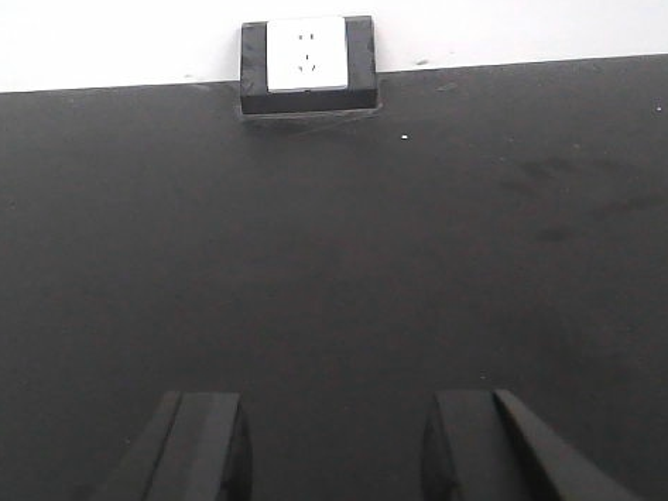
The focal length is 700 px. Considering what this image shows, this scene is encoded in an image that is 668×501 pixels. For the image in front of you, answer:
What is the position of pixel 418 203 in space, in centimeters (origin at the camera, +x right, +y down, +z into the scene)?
(7.3, -4.1, 60.5)

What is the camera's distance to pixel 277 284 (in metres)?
0.53

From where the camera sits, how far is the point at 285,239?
576 mm

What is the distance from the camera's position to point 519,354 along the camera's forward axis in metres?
0.46

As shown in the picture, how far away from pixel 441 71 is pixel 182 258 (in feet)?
1.33

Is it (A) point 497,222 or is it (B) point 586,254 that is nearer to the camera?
(B) point 586,254

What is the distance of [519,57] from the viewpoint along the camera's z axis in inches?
31.67

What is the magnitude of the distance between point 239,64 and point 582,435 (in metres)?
0.57

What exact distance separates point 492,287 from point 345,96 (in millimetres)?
310

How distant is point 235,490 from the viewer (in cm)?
10.0

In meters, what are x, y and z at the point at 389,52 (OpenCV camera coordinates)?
(0.063, -0.227, 0.801)

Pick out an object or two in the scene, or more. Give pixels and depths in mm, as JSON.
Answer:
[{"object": "socket", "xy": [305, 64], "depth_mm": 742}]

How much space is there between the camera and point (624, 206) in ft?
1.91

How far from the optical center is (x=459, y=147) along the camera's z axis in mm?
672

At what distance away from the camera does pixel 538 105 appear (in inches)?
28.56

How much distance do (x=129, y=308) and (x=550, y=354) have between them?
0.30 m

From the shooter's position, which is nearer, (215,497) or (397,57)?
(215,497)

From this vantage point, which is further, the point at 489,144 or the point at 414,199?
the point at 489,144
